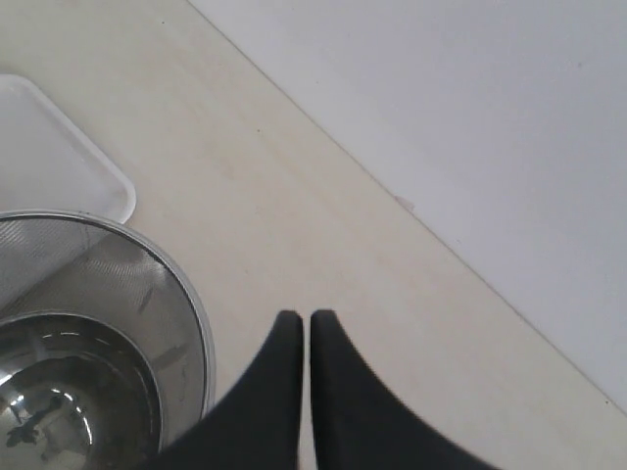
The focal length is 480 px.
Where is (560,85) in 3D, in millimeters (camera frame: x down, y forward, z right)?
(-74, 279, 142)

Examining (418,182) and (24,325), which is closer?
(24,325)

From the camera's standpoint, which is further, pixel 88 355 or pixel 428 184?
pixel 428 184

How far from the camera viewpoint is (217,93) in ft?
1.554

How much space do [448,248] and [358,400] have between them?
1.220 ft

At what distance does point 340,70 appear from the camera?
0.413 meters

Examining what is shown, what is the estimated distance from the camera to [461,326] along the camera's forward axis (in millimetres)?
392

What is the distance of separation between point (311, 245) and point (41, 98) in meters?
0.272

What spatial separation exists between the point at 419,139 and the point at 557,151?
0.109 meters

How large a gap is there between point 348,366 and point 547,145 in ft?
0.896

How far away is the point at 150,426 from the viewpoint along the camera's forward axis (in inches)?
10.92

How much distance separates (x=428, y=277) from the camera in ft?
1.344

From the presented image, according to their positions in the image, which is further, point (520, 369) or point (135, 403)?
point (520, 369)

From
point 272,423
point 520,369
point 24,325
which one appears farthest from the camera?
point 520,369

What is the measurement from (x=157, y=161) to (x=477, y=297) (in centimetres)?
29.9

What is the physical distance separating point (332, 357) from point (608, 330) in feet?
1.117

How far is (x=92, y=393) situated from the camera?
29.2 centimetres

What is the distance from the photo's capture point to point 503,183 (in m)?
0.350

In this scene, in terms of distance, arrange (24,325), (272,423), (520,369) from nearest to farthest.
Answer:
(272,423) < (24,325) < (520,369)

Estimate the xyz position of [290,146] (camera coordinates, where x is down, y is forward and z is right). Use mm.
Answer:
(-65, 455, -21)

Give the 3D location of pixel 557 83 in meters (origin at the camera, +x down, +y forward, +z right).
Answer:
(-0.075, 0.280, 0.141)

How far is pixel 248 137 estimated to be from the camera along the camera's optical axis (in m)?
0.453

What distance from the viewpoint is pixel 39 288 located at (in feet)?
1.120
